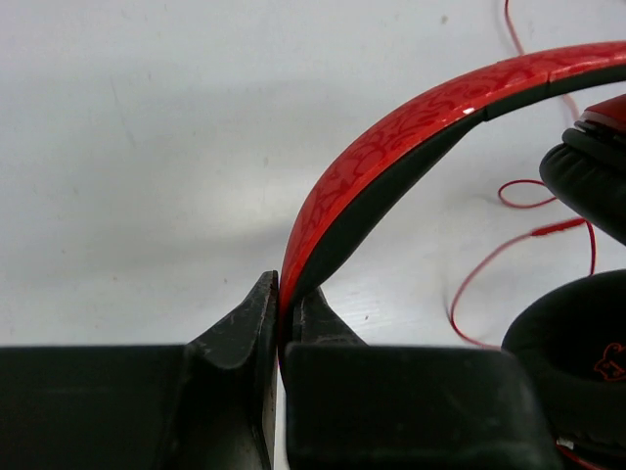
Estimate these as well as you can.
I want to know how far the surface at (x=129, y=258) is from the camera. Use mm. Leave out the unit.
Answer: 342
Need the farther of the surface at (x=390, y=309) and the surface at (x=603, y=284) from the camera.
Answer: surface at (x=390, y=309)
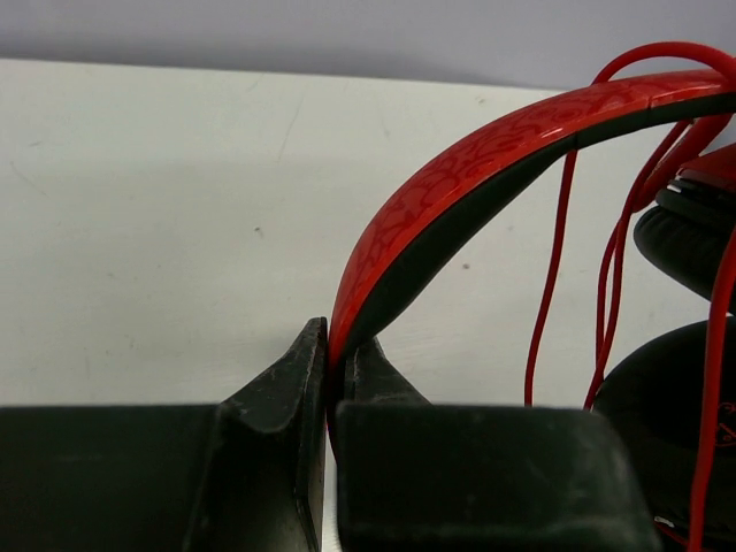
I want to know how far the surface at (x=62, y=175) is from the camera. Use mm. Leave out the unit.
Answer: 368
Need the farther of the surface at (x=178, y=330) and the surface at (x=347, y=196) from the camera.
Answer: surface at (x=347, y=196)
